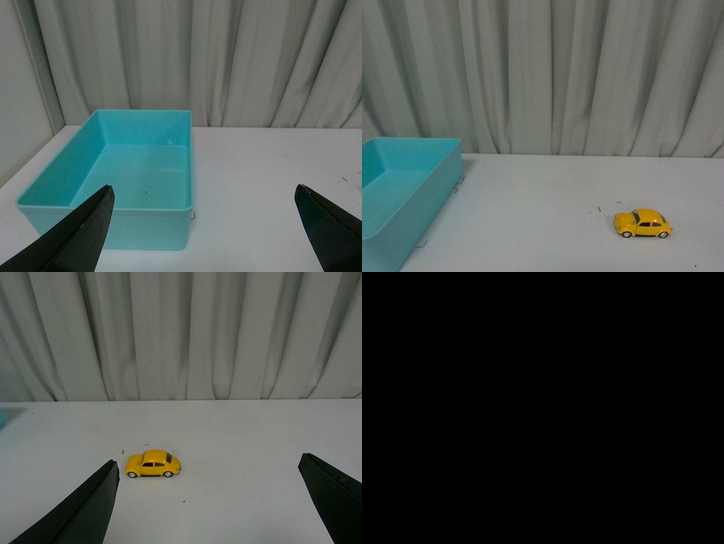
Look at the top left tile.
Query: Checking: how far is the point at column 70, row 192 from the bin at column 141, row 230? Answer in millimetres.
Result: 191
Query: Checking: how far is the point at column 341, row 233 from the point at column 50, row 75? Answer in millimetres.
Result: 689
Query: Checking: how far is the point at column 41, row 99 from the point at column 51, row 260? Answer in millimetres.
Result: 627
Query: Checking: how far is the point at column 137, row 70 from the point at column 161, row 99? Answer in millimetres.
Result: 97
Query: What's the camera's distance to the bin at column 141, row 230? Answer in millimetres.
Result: 314
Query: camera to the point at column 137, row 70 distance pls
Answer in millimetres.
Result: 588
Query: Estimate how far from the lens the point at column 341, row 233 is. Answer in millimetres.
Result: 75
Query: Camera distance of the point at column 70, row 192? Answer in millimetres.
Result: 425
